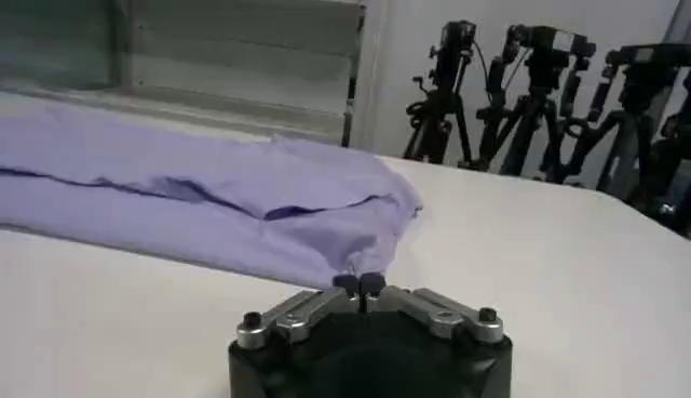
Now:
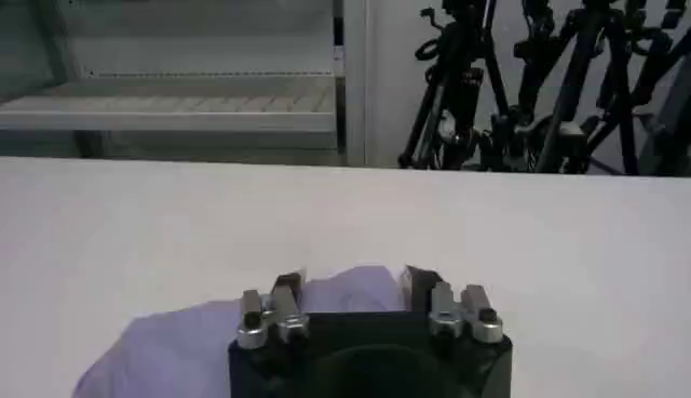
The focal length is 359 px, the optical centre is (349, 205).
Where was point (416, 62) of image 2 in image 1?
[406, 115]
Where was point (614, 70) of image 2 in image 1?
[551, 143]
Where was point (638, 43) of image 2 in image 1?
[570, 128]
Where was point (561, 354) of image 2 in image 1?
[451, 212]
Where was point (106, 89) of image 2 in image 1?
[155, 96]
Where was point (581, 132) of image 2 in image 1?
hidden
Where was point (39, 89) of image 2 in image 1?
[98, 87]
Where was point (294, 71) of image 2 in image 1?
[309, 109]
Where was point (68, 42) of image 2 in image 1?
[129, 56]
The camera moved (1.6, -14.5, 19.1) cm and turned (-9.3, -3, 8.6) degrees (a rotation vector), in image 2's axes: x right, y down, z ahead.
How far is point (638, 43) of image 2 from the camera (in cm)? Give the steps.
Same point in image 1: (570, 128)
Lens distortion: small
Without the rotation = (570, 128) rotated by (9.3, 3, -8.6) degrees = (591, 23)
Shift in x = 591 - 638 = -47 px
Pixels from centre = 591 - 349 = 242 px
Depth = (focal length * move right - pixels from centre * move ahead) / shift = (359 * 1.6 - 242 * 19.1) / (-47) = (574.4 - 4622.2) / (-47) = -4047.8 / (-47) = 86.1 cm
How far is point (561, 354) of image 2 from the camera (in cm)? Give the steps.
Same point in image 1: (451, 212)
Lens distortion: small
Without the rotation = (451, 212) rotated by (9.3, 3, -8.6) degrees = (469, 136)
Shift in y = 136 - 354 = -218 px
Pixels from centre = 136 - 205 = -69 px
Depth = (focal length * move down - pixels from centre * move ahead) / shift = (359 * (-14.5) - (-69) * 19.1) / (-218) = (-5205.5 - (-1317.9)) / (-218) = -3887.6 / (-218) = 17.8 cm
